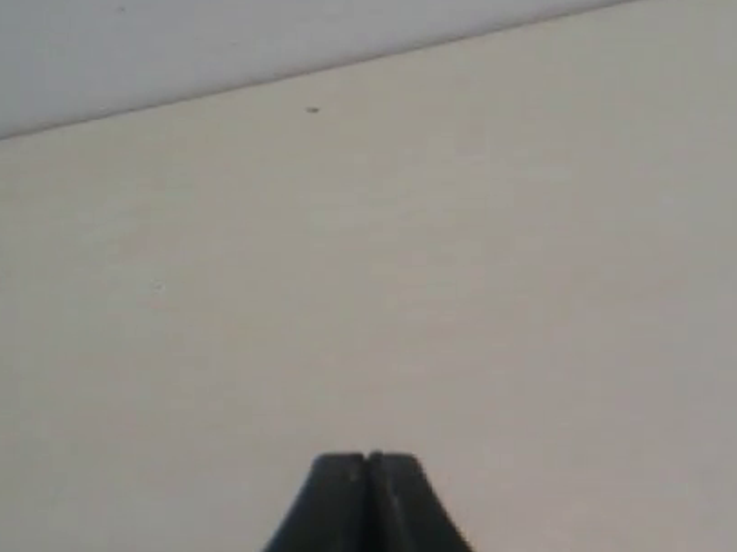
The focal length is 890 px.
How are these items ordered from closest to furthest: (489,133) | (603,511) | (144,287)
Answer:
(603,511)
(144,287)
(489,133)

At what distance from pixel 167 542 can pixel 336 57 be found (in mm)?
147

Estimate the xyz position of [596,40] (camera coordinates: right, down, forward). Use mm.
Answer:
(72, -74, 284)

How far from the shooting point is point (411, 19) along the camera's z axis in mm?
264

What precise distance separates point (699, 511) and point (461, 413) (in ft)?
0.211

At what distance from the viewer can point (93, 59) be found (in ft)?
0.802

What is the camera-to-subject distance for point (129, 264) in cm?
25.2

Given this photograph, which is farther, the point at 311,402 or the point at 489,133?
the point at 489,133

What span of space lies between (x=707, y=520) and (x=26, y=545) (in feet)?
0.560

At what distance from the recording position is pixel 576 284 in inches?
9.94

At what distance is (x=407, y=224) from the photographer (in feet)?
0.849

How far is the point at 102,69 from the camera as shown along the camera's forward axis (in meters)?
0.250

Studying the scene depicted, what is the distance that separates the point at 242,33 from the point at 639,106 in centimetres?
12.2

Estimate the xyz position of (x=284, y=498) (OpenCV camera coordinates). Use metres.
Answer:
(-0.022, 0.057, 0.228)

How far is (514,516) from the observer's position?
22.7 cm

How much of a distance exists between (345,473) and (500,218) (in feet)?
0.533

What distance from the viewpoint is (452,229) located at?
0.847ft

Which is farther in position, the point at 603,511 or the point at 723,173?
the point at 723,173

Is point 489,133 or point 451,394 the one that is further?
point 489,133

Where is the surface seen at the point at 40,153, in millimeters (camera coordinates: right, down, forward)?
(-97, -36, 265)

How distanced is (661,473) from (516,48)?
0.445 ft

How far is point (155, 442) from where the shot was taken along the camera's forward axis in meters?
0.233

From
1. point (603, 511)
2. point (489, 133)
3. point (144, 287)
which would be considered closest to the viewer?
point (603, 511)
